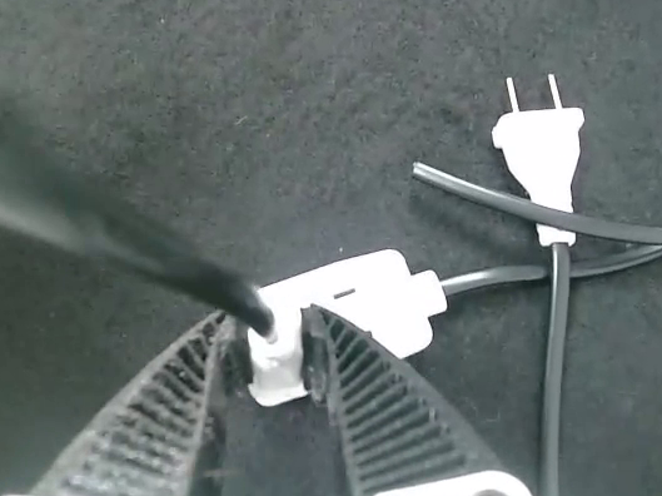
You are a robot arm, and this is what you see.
<question>Straight-line distance, the surface at (x=404, y=59) to the surface at (x=457, y=231), in centimeters? Digits only.</question>
<answer>5.9</answer>
<question>Straight-line distance, the surface at (x=397, y=4) to the surface at (x=598, y=402), in centimeters? Digits only.</question>
<answer>13.6</answer>
<question>Straight-line distance, the surface at (x=650, y=460) to the surface at (x=94, y=326), in centimeters? Digits only.</question>
<answer>16.0</answer>
<question>What's the camera's distance to the surface at (x=94, y=326), in centimeters? Digits only.</question>
<answer>16.8</answer>
<question>Quick one: depth of the surface at (x=397, y=4), in centimeters? Digits only.</question>
<answer>18.8</answer>
<question>Depth of the surface at (x=598, y=402) from the viewer, in centimeters? Digits only.</question>
<answer>15.8</answer>
